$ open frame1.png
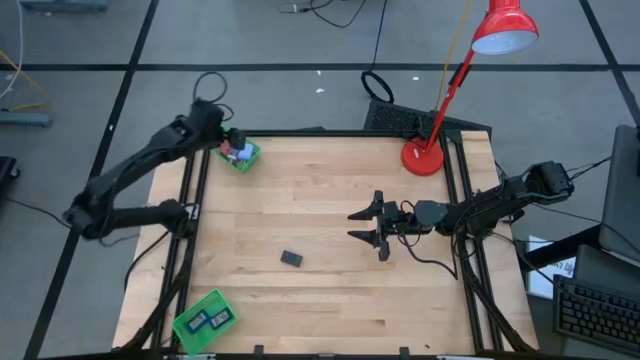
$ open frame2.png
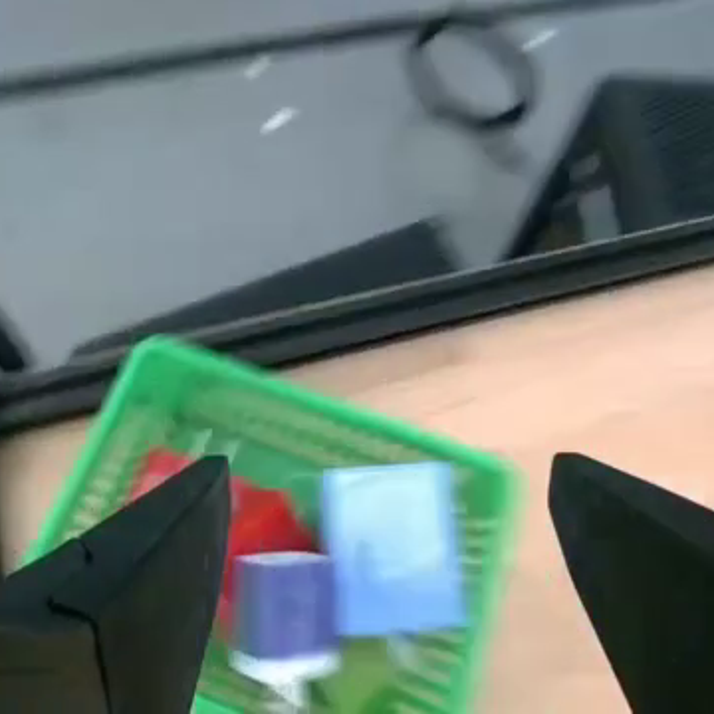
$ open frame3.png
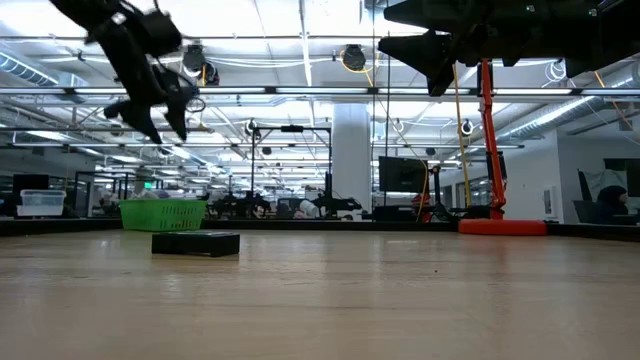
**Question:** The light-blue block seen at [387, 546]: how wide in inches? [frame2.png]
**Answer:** Just about 1.7 inches.

